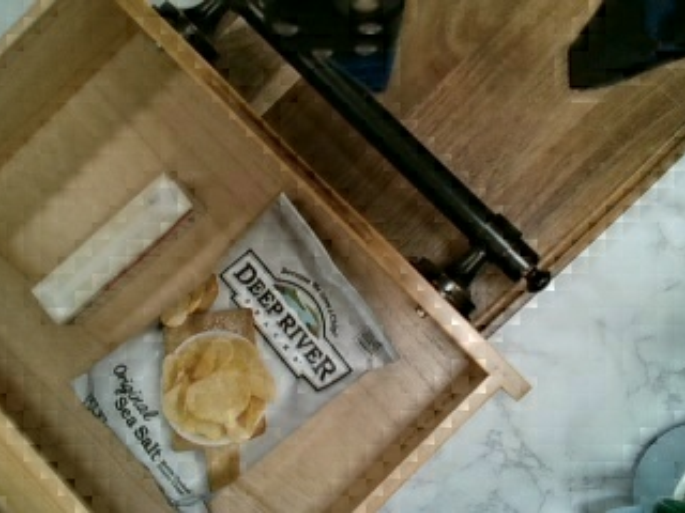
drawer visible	Yes.
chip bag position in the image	(240,375)
